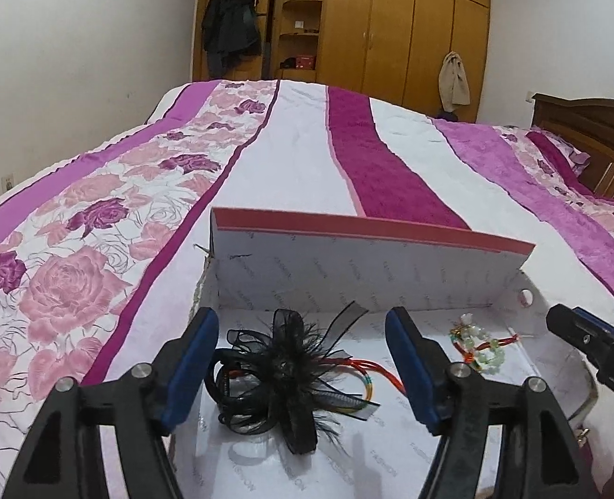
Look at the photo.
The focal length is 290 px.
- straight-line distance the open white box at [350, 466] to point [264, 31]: 3.024 m.
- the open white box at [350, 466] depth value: 0.122 m.
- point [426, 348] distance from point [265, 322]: 0.140 m.
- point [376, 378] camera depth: 0.173 m.
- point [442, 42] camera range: 1.819 m.
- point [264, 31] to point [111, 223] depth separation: 1.885 m.
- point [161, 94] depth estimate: 2.049 m.
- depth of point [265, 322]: 0.204 m.
